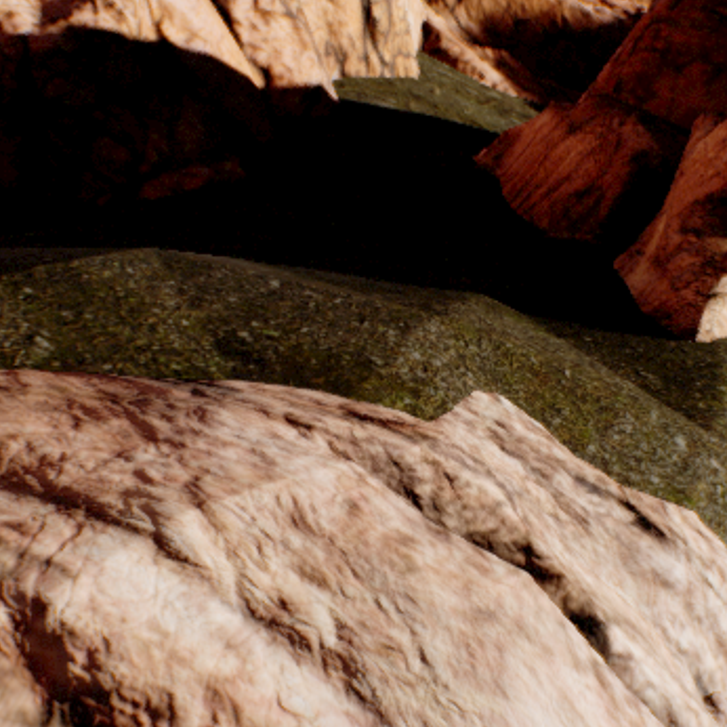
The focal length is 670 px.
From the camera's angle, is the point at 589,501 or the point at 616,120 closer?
the point at 589,501

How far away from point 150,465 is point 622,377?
14.2ft

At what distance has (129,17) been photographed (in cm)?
1619

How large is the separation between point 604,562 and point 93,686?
9.08 feet

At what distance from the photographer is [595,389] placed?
15.9ft

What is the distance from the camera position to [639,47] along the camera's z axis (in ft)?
44.2

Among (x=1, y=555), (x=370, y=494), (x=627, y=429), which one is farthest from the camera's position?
(x=627, y=429)

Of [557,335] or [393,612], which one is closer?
[393,612]

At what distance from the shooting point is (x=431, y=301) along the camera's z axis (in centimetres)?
601

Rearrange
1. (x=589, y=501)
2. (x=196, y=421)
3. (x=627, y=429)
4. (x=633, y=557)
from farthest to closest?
1. (x=627, y=429)
2. (x=589, y=501)
3. (x=633, y=557)
4. (x=196, y=421)

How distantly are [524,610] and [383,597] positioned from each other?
49 centimetres

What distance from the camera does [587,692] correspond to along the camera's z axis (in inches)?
73.8

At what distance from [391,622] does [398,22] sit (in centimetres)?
2670

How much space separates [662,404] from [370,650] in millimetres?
4130

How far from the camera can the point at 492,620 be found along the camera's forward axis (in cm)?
194

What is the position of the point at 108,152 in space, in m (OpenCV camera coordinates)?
(-4.88, -4.06, 14.71)

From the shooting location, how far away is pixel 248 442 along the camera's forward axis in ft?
8.89

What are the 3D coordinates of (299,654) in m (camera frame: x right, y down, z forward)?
(-0.16, 0.75, 1.69)

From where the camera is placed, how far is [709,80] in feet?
39.8

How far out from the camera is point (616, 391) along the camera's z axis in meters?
4.89

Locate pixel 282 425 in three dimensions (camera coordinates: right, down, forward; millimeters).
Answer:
(-337, 290, 3055)

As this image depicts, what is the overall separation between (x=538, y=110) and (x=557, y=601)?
28547 millimetres

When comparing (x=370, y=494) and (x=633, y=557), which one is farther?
(x=633, y=557)
